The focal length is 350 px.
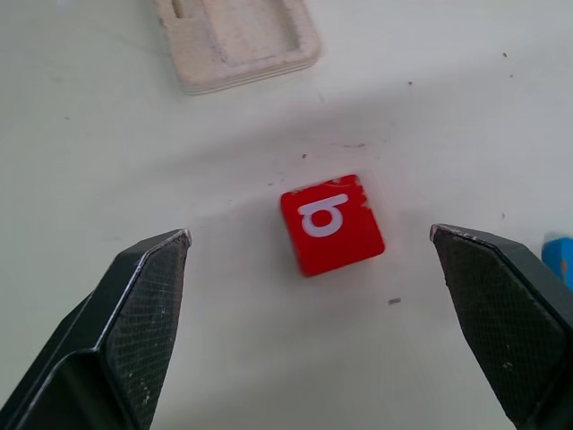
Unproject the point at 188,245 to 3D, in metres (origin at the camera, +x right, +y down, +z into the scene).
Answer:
(-0.027, 0.009, 0.101)

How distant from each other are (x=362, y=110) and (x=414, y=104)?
0.023 metres

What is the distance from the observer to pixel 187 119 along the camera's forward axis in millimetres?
139

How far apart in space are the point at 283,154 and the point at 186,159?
37mm

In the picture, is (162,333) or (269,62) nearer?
(162,333)

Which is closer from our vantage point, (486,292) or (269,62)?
(486,292)

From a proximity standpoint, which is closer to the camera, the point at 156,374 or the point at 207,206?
the point at 156,374

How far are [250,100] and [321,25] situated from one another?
0.049 metres

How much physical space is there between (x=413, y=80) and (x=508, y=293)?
0.110 m

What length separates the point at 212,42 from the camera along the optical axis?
5.62 inches

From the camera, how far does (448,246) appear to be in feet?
0.311

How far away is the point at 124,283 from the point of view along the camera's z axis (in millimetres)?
67

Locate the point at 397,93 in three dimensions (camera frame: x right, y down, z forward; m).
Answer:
(0.048, -0.051, 0.148)

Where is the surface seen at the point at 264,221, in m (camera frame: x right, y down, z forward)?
(-0.007, 0.003, 0.130)

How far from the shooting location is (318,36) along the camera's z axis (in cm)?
14.7

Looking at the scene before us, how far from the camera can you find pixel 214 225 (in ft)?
0.422

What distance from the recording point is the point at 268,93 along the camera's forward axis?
144mm

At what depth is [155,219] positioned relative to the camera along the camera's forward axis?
128mm

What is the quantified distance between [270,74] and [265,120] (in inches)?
0.79

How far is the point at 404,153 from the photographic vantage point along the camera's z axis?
141 mm

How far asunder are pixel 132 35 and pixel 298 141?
8.4 centimetres
